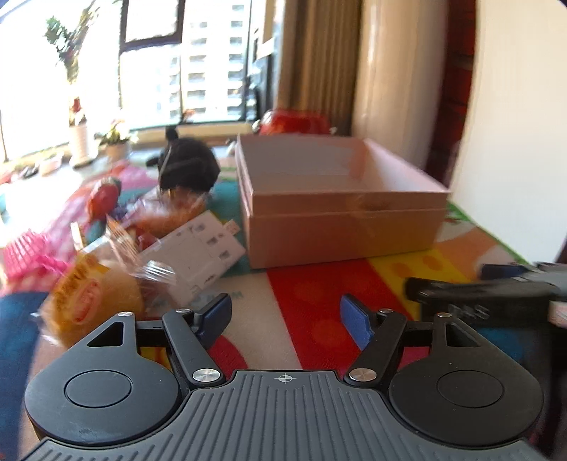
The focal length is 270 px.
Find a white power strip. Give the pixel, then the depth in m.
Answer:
(202, 255), 0.182 m

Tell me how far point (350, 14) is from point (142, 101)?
231.3cm

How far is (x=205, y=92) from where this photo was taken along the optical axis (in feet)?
7.80

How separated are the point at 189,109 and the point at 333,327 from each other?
9.226 ft

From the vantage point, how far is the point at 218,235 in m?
0.20

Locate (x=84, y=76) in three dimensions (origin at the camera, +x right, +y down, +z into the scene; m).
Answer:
(-1.908, -1.515, 1.685)

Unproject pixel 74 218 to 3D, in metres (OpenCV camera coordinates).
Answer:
(-0.258, -0.017, 0.256)

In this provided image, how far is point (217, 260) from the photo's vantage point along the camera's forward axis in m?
0.19

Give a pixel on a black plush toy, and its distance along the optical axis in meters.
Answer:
(187, 163), 0.244 meters

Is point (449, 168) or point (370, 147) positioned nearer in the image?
point (370, 147)

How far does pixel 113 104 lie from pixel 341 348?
117.05 inches

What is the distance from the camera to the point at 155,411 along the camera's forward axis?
0.04m

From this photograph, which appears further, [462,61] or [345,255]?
[462,61]

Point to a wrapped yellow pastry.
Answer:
(95,301)

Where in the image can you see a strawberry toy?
(104,198)

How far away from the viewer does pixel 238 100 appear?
251.3 centimetres

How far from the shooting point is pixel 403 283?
0.21 m

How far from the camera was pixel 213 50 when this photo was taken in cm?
214.2

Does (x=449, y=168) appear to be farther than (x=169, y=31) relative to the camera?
No

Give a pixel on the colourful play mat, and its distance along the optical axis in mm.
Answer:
(319, 294), 196 mm

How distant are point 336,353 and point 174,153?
234 millimetres

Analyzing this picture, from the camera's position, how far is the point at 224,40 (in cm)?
210.5

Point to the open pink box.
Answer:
(340, 198)
